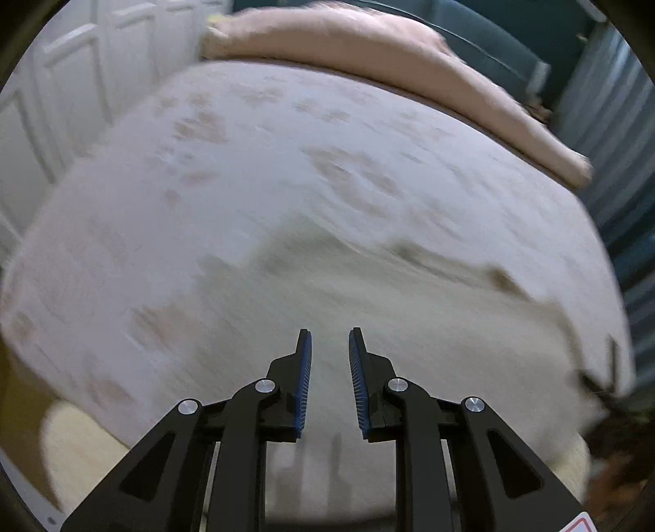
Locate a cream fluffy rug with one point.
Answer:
[78, 446]

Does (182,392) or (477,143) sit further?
(477,143)

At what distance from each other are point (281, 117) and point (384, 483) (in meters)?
0.517

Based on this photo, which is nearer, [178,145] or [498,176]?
[178,145]

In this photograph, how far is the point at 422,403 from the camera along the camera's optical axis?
7.0 cm

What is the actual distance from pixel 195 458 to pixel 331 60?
2.750 feet

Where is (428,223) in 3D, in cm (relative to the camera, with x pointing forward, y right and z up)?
(32.1, 13.3, 6.9)

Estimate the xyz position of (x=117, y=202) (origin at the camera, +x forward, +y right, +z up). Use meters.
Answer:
(0.223, -0.265, 0.089)

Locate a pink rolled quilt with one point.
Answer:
(389, 53)

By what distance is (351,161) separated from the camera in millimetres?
347

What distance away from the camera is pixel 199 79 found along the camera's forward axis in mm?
421

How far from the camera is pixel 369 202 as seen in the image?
312 millimetres

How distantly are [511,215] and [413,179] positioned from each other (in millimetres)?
240

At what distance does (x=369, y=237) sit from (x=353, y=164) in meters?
0.132

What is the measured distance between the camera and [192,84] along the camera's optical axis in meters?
0.400

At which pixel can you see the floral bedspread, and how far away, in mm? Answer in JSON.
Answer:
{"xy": [246, 172], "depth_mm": 290}

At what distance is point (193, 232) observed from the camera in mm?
233

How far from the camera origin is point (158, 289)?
19.6 centimetres

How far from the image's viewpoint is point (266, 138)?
1.098ft

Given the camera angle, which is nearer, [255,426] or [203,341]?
[255,426]

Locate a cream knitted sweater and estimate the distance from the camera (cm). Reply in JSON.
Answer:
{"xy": [409, 311], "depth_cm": 24.9}
